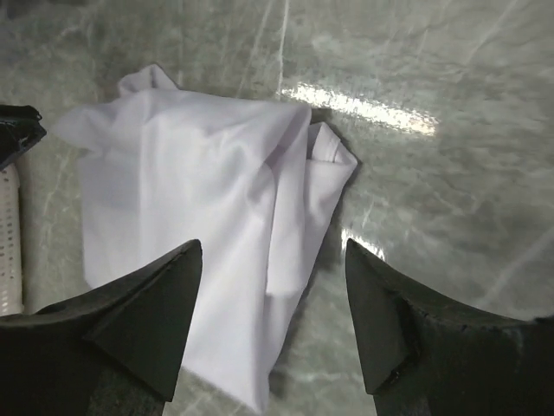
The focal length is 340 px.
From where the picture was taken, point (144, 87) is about 29.5 cm away.
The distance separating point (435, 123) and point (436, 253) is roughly 6.9 cm.
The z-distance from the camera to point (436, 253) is 18.4 cm.
